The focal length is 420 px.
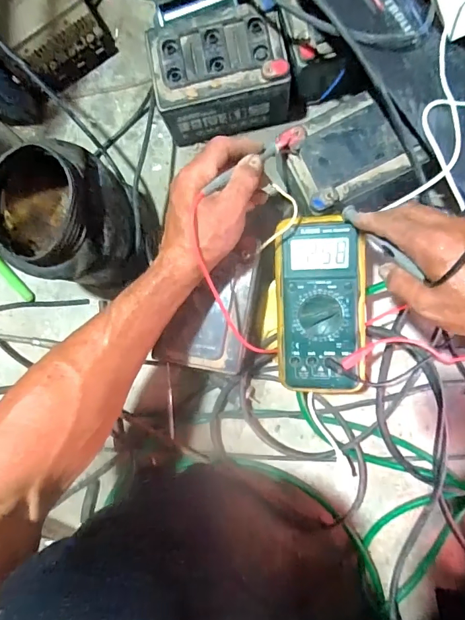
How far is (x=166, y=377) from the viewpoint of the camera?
53.5 cm

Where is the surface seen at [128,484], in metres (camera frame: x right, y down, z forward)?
(-0.134, 0.224, 0.536)

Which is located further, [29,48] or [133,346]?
[29,48]

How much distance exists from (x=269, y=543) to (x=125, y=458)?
214mm

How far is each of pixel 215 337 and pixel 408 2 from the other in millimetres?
408

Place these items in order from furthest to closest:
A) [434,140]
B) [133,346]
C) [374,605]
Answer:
[374,605] > [434,140] > [133,346]

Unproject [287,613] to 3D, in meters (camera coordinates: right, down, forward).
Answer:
(0.068, 0.374, 0.517)

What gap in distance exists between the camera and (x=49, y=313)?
578mm

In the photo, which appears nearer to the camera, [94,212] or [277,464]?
[94,212]

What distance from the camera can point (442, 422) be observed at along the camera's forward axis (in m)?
0.465

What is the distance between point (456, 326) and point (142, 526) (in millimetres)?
434

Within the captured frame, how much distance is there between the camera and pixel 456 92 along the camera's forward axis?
44.8cm

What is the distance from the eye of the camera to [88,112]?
1.873 feet

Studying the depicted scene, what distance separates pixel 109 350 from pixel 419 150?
0.364 metres

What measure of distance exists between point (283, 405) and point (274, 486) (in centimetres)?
10.3

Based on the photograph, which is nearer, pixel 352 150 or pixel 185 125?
pixel 352 150

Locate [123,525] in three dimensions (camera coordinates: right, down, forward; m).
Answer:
(-0.137, 0.271, 0.525)

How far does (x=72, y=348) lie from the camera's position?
0.337 metres

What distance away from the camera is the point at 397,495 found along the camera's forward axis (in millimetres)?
513

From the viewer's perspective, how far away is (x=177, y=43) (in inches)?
18.13

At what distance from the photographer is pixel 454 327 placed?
1.071 ft

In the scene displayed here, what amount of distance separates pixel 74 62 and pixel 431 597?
809mm

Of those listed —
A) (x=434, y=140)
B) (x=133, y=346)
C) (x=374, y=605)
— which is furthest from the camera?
(x=374, y=605)
